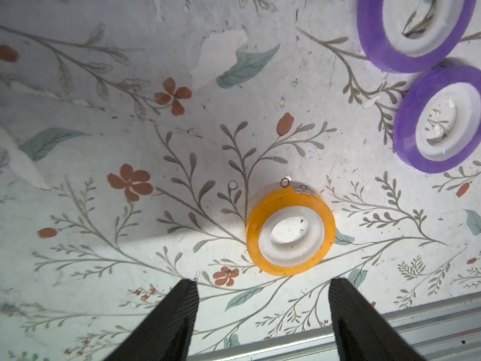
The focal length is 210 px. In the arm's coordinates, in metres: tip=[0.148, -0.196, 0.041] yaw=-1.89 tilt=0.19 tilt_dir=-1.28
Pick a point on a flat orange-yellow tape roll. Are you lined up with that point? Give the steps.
Flat orange-yellow tape roll: pixel (252, 238)
Going straight down, the gripper lands at: (259, 237)
Error right in the picture ~ -0.004 m
Error up in the picture ~ 0.001 m
Picture right, in the arm's axes = (cos(yaw), sin(yaw)) = (cos(-1.89), sin(-1.89)) = (-0.314, -0.949)
Picture up, in the arm's axes = (-sin(yaw), cos(yaw)) = (0.949, -0.314)
Move = error right * picture right + error up * picture up = -0.004 * (-0.314, -0.949) + 0.001 * (0.949, -0.314) = (0.002, 0.003) m
New position = tip + move = (0.148, -0.196) + (0.002, 0.003) = (0.150, -0.193) m
Distance to move = sqrt(0.002**2 + 0.003**2) = 0.004 m
Lined up (within 0.02 m)? 0.004 < 0.02, so yes
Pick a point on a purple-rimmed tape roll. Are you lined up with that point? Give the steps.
Purple-rimmed tape roll: pixel (370, 31)
Going straight down, the gripper lands at: (259, 237)
Error right in the picture ~ 0.056 m
Error up in the picture ~ 0.103 m
Picture right, in the arm's axes = (cos(yaw), sin(yaw)) = (cos(-1.89), sin(-1.89)) = (-0.314, -0.949)
Picture up, in the arm's axes = (-sin(yaw), cos(yaw)) = (0.949, -0.314)
Move = error right * picture right + error up * picture up = 0.056 * (-0.314, -0.949) + 0.103 * (0.949, -0.314) = (0.080, -0.085) m
New position = tip + move = (0.148, -0.196) + (0.080, -0.085) = (0.228, -0.281) m
Distance to move = sqrt(0.080**2 + (-0.085)**2) = 0.117 m
Lined up (within 0.02 m)? 0.117 >= 0.02, so no
